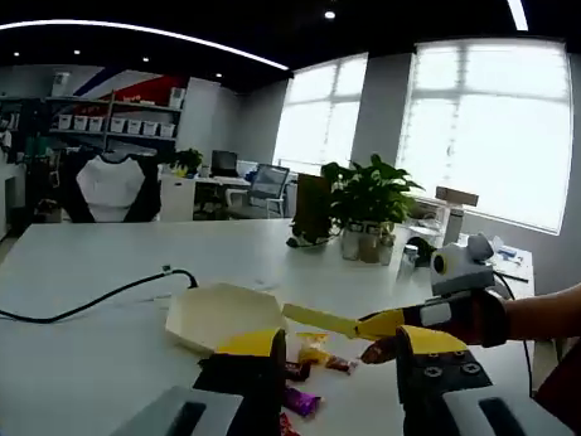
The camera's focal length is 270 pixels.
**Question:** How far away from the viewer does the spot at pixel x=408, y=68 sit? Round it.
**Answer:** 231 cm

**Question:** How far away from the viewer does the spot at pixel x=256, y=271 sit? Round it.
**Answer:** 68 cm

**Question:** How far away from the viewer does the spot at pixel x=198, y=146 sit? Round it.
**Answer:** 468 cm

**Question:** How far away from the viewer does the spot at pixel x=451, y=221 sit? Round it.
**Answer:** 96 cm

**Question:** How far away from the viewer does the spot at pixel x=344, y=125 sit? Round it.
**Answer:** 313 cm

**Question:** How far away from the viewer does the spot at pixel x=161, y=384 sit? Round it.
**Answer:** 26 cm

